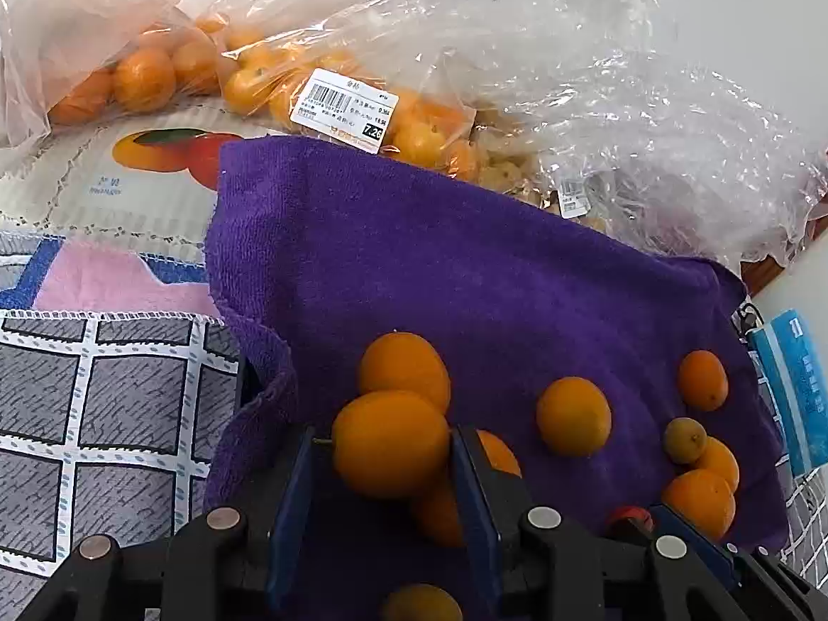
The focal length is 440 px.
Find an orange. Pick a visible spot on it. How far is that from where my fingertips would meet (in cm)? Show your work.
Where the fingertips would meet: at (379, 438), depth ~ 13.1 cm
Orange: at (398, 362), depth ~ 14.0 cm
Ahead = object depth - fingertip depth = 14.0 - 13.1 = 0.9 cm
Right of the fingertips ~ 0.6 cm
Down from the fingertips ~ -2.3 cm
Distance = sqrt(ahead**2 + right**2 + down**2) = sqrt(0.9**2 + 0.6**2 + (-2.3)**2) = 2.5 cm
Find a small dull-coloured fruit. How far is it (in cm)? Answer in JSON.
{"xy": [422, 618], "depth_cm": 10.1}
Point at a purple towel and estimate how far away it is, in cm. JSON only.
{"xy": [331, 250], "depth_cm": 17.6}
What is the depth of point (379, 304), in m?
0.18
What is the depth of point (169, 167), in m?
0.19
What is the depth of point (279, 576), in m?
0.07
